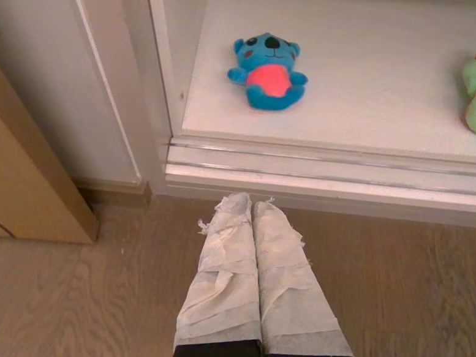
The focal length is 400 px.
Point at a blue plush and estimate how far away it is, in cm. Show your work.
Position in the image: (268, 54)
Opposite edges: (258, 35), (274, 109)
Apparent size = sqrt((274 - 258)**2 + (109 - 35)**2) = 76 px
Actual size ~ 15.4 cm
Distance from the camera = focal length * actual size / apparent size = 400 * 15.4 / 76 = 81.1 cm
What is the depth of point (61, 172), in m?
0.60
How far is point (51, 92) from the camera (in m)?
0.55
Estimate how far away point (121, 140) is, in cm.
65.8
